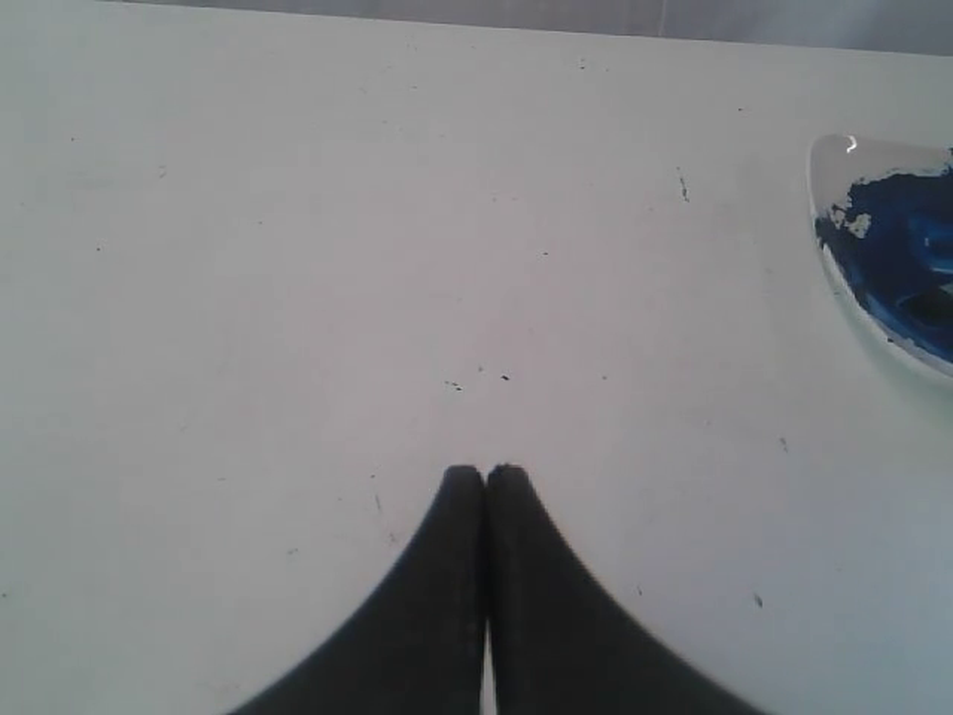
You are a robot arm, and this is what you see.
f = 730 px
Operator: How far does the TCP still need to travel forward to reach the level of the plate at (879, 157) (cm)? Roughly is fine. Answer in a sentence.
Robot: For the fingertips to be even with the plate at (879, 157), the arm must advance 36cm.
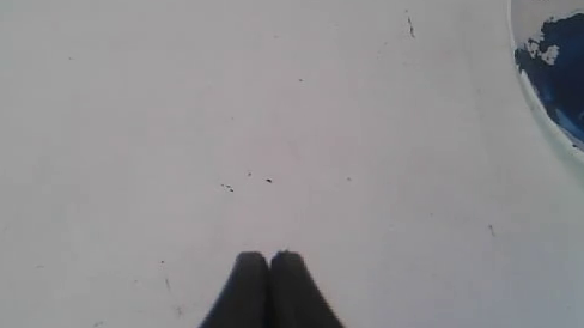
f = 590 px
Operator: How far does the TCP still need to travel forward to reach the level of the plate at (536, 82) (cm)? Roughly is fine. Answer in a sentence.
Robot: For the fingertips to be even with the plate at (536, 82), the arm must advance 27cm.
